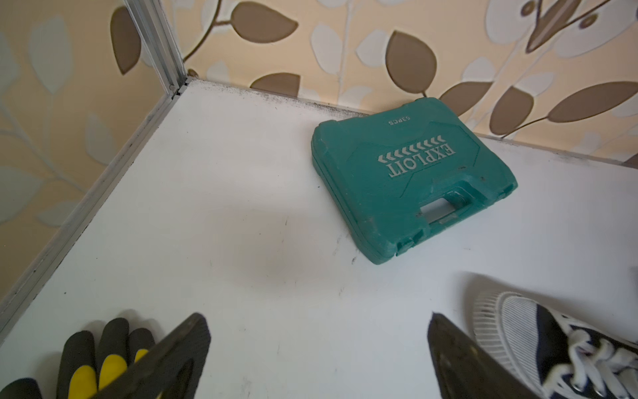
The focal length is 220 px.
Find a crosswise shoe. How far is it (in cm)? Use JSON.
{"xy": [517, 328], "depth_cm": 21.8}
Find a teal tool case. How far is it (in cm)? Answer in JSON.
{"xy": [411, 177], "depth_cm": 28.0}
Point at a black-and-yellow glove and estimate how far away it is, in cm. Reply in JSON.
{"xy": [97, 356], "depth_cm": 18.6}
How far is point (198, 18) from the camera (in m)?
0.360
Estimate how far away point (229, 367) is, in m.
0.205
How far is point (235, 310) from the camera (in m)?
0.229
